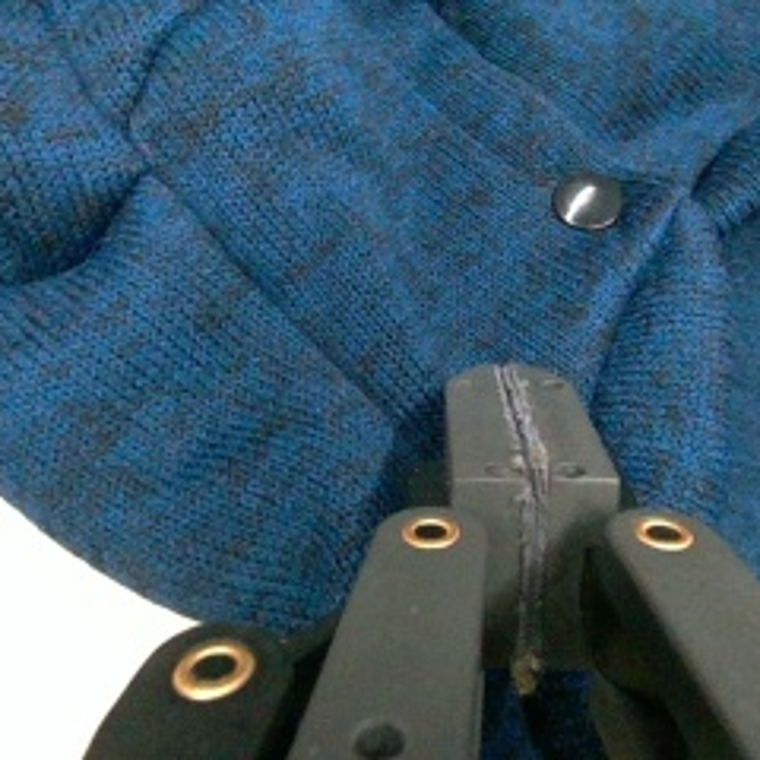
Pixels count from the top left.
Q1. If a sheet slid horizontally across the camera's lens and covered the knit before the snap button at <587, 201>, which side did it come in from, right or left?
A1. left

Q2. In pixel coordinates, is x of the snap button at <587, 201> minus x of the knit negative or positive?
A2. positive

